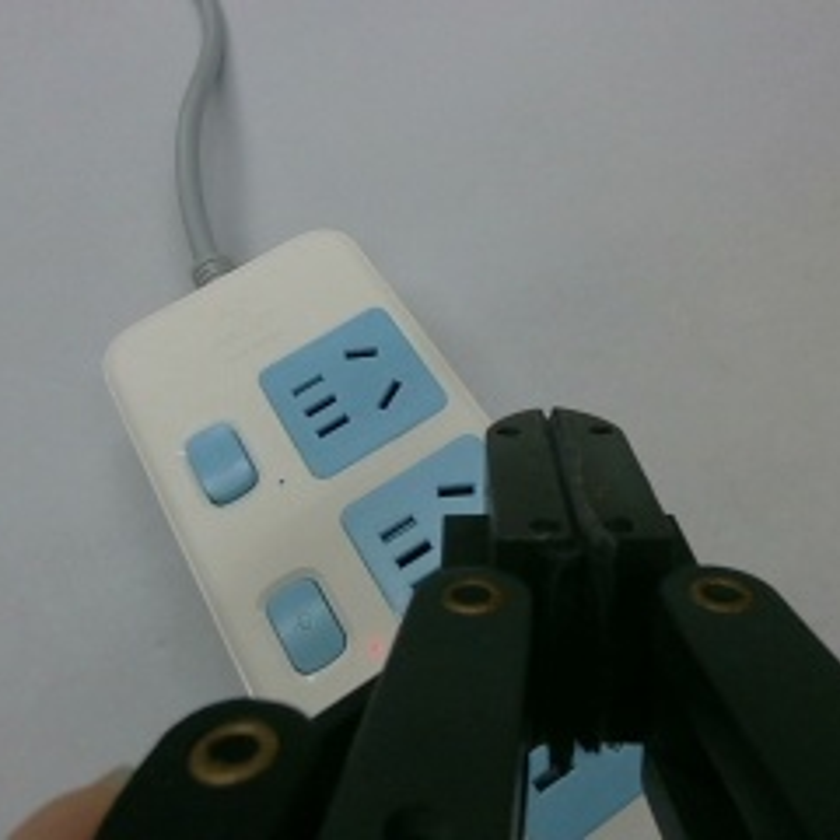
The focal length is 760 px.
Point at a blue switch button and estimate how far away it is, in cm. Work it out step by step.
Location: (302, 621)
Edge pixels: (286, 585), (325, 663)
Size in the image = sqrt((325 - 286)**2 + (663 - 585)**2) = 87 px
Real size ~ 1.8 cm
Distance = focal length * real size / size in the image = 760 * 1.8 / 87 = 15.7 cm
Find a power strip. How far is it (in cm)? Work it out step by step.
Location: (302, 414)
Edge pixels: (178, 543), (465, 390)
Size in the image = sqrt((465 - 178)**2 + (543 - 390)**2) = 325 px
Real size ~ 7.0 cm
Distance = focal length * real size / size in the image = 760 * 7.0 / 325 = 16.4 cm
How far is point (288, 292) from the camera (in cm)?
19.0
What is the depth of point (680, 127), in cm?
24.6
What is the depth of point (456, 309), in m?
0.22
